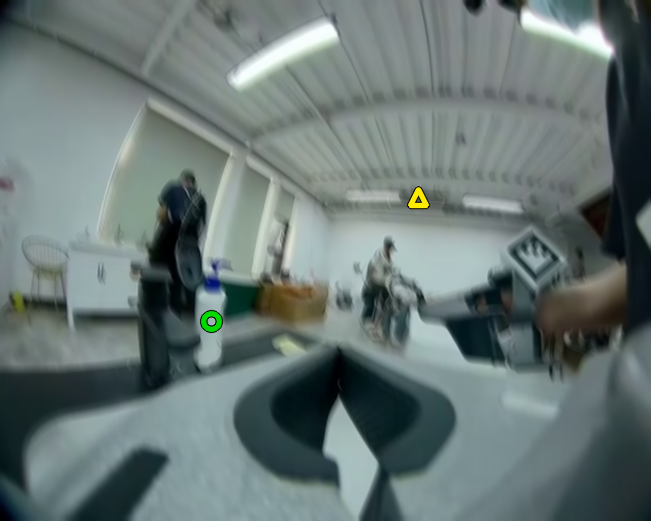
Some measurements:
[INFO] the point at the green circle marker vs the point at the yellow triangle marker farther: The point at the yellow triangle marker
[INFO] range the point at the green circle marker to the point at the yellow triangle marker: 4.3 m
